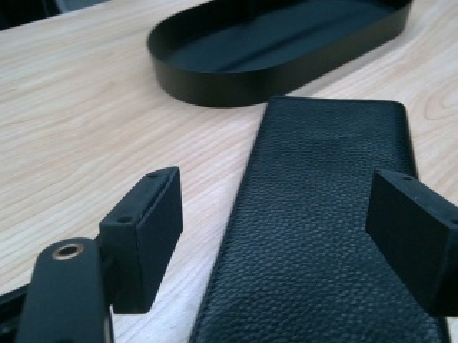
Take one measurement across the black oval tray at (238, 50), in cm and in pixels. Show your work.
Actual span ≈ 19.7 cm
Edge pixels: (150, 53), (362, 53)
Span in pixels = 362 - 150 = 212 px
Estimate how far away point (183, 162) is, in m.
0.210
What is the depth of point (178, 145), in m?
0.222
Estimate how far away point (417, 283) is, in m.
0.077
